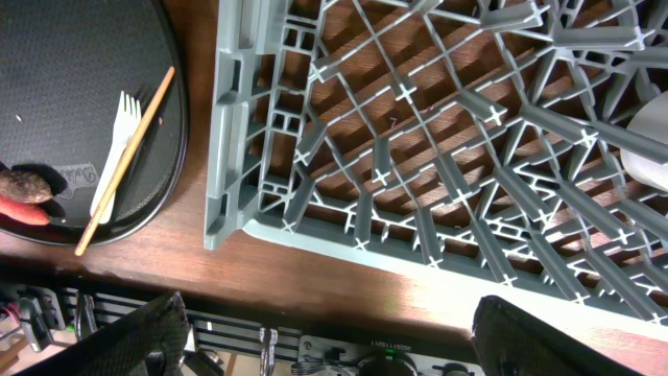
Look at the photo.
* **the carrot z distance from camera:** 37 cm.
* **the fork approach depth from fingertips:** 25 cm.
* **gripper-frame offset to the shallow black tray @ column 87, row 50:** Left 22 cm, up 6 cm, forward 26 cm.
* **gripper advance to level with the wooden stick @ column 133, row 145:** 24 cm.
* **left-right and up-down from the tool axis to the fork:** Left 20 cm, up 0 cm.
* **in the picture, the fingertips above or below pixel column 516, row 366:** Above.
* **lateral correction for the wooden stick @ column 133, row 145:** Left.
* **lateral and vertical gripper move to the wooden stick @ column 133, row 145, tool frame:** Left 19 cm, down 3 cm.
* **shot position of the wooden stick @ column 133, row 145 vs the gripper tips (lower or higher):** Higher.
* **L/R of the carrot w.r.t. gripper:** Left.
